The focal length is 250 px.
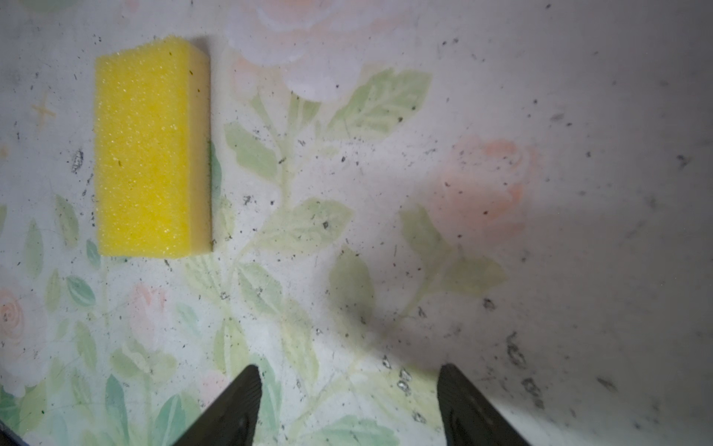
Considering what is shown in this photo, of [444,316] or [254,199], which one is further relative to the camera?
[254,199]

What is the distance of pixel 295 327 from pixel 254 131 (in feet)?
0.36

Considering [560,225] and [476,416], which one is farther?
[560,225]

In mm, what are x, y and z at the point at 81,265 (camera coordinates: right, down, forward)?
(-212, 21, 197)

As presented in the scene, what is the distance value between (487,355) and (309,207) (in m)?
0.11

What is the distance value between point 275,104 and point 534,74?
126 millimetres

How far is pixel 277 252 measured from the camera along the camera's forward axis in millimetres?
145

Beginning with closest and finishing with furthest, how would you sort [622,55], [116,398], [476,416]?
1. [476,416]
2. [622,55]
3. [116,398]

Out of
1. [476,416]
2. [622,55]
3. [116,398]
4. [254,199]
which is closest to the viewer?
[476,416]

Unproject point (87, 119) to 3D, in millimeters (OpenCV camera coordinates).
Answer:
(-200, -83, 190)

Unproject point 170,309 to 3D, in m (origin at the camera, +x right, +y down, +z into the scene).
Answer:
(-0.122, 0.046, 0.170)

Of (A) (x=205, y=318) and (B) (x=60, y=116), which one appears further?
(B) (x=60, y=116)

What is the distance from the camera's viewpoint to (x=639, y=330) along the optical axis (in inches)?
3.85

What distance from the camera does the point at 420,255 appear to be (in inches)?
4.77

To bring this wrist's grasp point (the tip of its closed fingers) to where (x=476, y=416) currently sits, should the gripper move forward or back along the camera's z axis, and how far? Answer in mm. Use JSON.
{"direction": "back", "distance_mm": 28}

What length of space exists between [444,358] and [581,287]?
0.06m

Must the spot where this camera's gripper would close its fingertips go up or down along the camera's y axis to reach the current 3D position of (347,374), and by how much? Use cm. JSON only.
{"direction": "down", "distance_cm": 1.9}

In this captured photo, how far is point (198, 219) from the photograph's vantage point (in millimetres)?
148

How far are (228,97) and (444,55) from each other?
0.12 m

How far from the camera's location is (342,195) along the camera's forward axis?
0.433ft

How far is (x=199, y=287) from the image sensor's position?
0.16 metres

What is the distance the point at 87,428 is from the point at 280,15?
1.046 ft

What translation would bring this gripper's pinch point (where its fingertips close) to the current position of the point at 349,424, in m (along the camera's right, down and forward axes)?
(0.001, 0.044, 0.040)

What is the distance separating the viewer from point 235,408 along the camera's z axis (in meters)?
0.07

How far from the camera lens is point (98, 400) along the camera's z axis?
19.5cm

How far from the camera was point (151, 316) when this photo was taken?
0.17 meters

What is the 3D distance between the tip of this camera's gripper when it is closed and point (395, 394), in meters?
0.05
